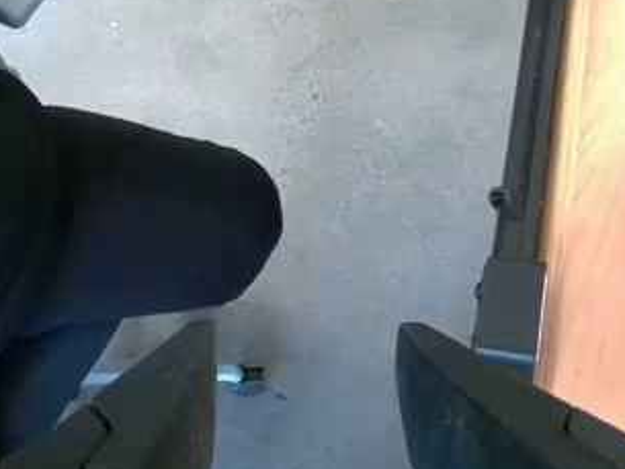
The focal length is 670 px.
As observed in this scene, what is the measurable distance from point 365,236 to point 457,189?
7.90 inches

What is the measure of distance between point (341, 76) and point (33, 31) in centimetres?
84.6

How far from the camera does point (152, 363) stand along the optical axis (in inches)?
3.31

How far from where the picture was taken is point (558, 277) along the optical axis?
1.134 ft

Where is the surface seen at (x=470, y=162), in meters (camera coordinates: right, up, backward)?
(0.305, 0.141, -1.341)

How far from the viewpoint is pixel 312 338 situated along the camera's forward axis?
1.225 metres

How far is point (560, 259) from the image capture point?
35.0 centimetres

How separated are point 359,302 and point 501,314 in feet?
3.166

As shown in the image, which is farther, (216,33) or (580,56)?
(216,33)

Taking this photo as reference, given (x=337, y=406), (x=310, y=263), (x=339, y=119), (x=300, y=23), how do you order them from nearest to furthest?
1. (x=337, y=406)
2. (x=310, y=263)
3. (x=339, y=119)
4. (x=300, y=23)

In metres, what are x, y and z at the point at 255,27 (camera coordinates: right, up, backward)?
(-0.141, 0.494, -1.585)

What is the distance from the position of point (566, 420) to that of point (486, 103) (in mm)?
1391

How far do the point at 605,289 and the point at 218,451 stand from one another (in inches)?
36.98

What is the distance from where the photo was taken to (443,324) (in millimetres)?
1204

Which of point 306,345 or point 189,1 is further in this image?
point 189,1

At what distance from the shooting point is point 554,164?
377mm

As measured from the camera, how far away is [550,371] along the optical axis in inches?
12.84

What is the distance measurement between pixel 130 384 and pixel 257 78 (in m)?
1.488

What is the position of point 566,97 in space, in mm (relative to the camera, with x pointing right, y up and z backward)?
(143, 78, -393)

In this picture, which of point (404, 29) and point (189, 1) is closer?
point (404, 29)

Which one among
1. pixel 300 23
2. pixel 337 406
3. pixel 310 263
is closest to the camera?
pixel 337 406

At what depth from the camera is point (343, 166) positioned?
1380 mm

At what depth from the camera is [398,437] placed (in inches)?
44.43
